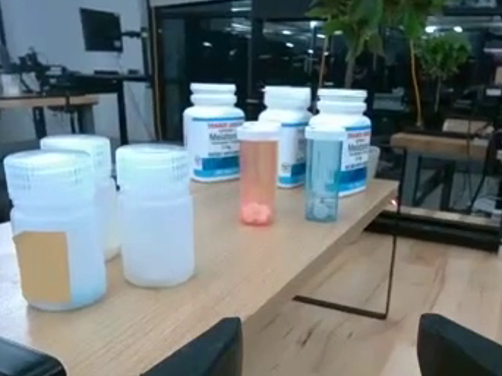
- distant one of the white medicine bottle at [214, 117], the pale small bottle at [152, 164]: the white medicine bottle
- the pale small bottle at [152, 164] breadth: 0.030m
- length estimate for the pale small bottle at [152, 164]: 0.062m
- distance from the pale small bottle at [152, 164] to the white medicine bottle at [214, 117]: 0.354m
